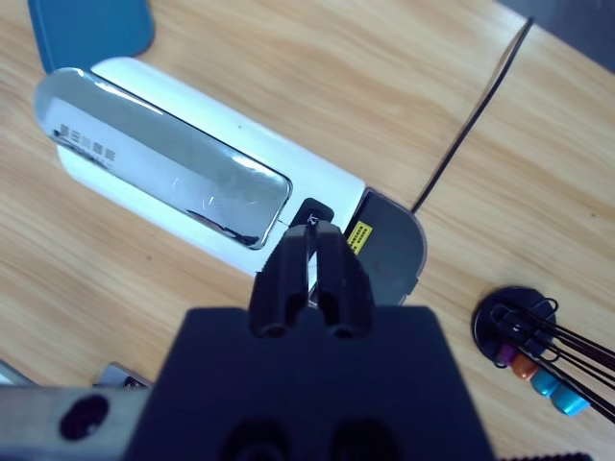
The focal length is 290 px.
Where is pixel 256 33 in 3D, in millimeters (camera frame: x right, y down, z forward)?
(-77, -275, 371)

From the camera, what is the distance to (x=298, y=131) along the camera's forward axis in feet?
1.247

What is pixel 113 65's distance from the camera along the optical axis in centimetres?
17.9

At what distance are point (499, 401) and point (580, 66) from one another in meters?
0.465

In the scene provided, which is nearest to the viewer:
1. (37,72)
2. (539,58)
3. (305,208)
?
(305,208)

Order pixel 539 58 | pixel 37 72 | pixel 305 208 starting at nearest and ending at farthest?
pixel 305 208
pixel 539 58
pixel 37 72

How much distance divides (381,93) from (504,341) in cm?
35.7

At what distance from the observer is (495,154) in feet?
1.215

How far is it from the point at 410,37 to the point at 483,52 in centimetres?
9.5

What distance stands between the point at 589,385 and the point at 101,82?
64.4cm

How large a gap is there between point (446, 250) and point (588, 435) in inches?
14.11

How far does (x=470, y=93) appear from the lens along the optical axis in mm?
365

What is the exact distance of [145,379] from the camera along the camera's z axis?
42.1 cm

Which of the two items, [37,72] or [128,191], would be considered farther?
[37,72]

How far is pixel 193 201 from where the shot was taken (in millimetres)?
173

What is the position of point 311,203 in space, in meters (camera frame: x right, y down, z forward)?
(-0.002, -0.024, 0.170)

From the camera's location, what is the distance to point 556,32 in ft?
1.155

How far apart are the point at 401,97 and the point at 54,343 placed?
614mm

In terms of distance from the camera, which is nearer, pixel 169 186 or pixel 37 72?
pixel 169 186

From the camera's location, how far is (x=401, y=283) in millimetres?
224

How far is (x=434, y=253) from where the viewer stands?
386 millimetres

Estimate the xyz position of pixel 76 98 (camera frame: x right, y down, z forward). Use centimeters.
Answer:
(-14.4, -8.8, 16.9)

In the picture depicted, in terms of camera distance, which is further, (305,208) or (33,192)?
(33,192)
